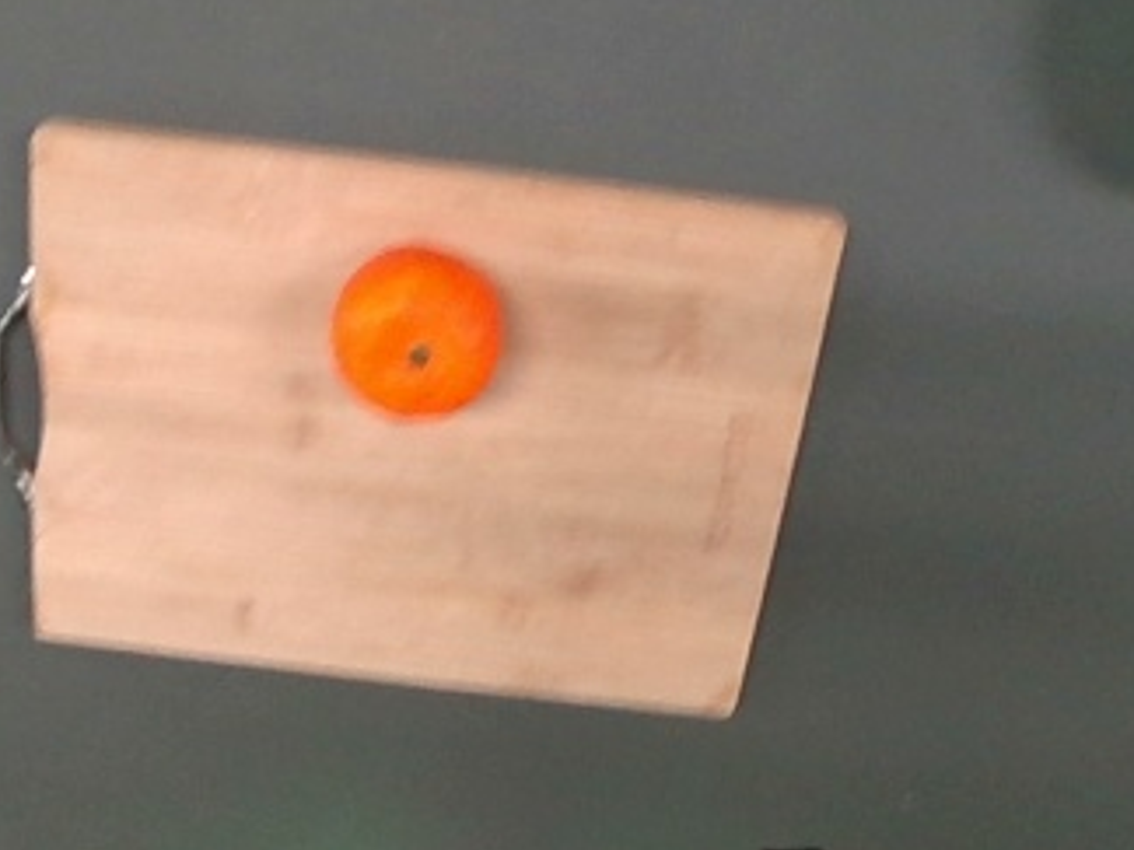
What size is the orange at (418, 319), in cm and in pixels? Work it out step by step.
Real size ≈ 6.5 cm
Endpoints: (418, 246), (418, 414)
Size in pixels = 414 - 246 = 168 px
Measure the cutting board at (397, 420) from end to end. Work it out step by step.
Real size ≈ 32.7 cm
Endpoints: (41, 380), (792, 466)
Size in pixels = √((792 - 41)² + (466 - 380)²) = 756 px
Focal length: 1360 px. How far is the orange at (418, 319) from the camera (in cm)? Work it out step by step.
Distance from the camera = focal length × real size / size in pixels = 1360 × 6.5 / 168 = 52.6 cm
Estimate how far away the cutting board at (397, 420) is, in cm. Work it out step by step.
Distance from the camera = focal length × real size / size in pixels = 1360 × 32.7 / 756 = 58.8 cm
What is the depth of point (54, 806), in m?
0.680
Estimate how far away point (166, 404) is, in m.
0.587
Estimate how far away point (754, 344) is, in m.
0.567
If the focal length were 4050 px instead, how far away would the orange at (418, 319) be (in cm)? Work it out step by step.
Distance from the camera = focal length × real size / size in pixels = 4050 × 6.5 / 168 = 156.7 cm
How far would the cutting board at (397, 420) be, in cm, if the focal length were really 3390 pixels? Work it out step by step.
Distance from the camera = focal length × real size / size in pixels = 3390 × 32.7 / 756 = 146.6 cm
